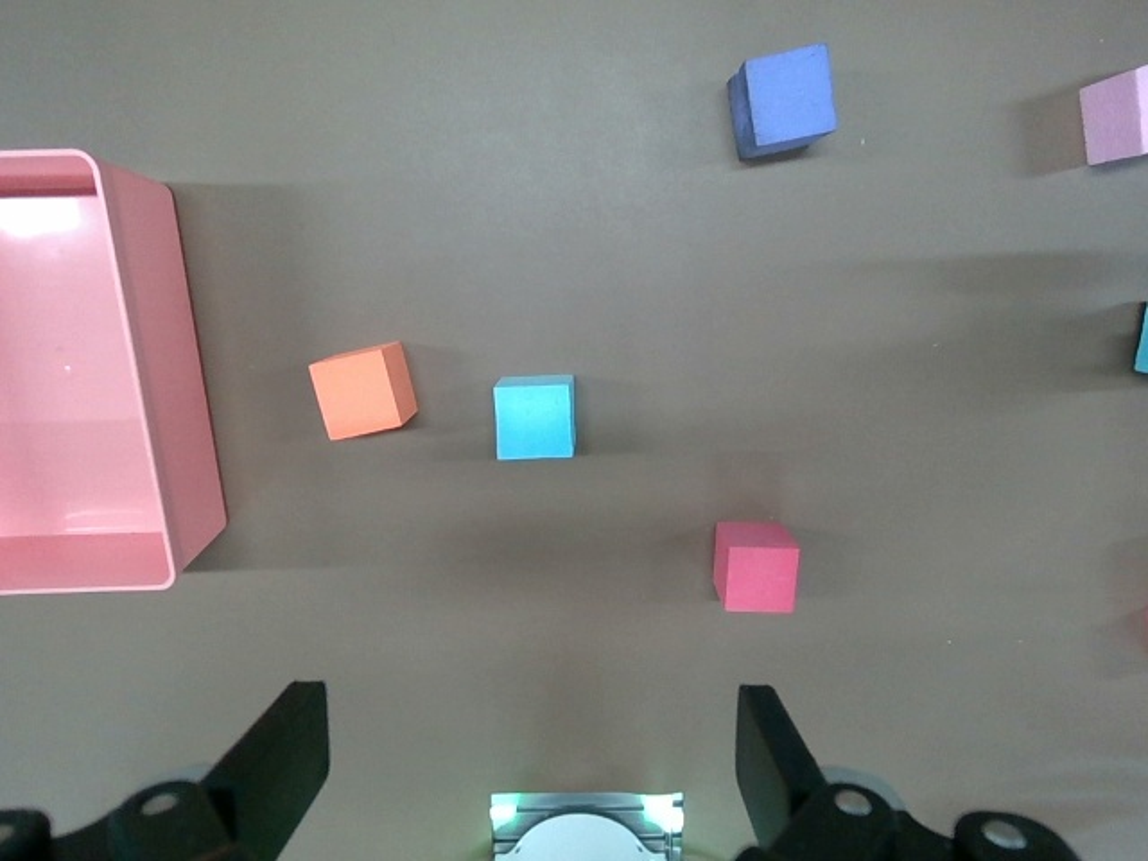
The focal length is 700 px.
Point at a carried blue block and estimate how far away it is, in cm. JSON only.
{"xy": [535, 429], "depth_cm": 54.5}
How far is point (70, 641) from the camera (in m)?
0.667
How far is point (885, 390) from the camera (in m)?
0.599
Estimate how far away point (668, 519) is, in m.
0.630
